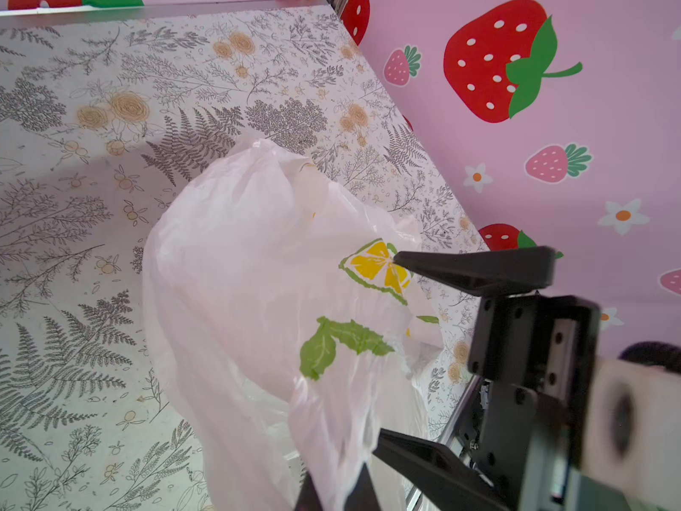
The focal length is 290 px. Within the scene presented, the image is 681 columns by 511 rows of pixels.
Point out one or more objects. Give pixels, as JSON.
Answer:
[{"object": "plastic bag", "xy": [251, 265]}]

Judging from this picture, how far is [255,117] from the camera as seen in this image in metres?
0.441

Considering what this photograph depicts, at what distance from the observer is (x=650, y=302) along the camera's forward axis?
538 mm

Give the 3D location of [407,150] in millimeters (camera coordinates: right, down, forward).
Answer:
(138, -200, 599)

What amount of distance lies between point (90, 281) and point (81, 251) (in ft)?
0.099

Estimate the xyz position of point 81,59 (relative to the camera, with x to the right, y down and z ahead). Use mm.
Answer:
(-309, -218, 348)

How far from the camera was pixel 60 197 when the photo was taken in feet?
0.968

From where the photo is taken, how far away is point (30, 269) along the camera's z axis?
0.266 meters

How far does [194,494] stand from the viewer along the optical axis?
0.889 feet

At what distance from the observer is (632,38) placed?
0.414 m

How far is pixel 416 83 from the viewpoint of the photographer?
0.641 metres

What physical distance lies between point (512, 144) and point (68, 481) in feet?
2.498

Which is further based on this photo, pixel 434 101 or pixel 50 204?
pixel 434 101

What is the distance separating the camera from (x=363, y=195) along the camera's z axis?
500 mm

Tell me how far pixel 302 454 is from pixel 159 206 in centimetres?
35.0

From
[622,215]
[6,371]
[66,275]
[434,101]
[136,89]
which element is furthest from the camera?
[434,101]

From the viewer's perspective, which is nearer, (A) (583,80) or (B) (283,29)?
(A) (583,80)

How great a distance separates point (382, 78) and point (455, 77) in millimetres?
174
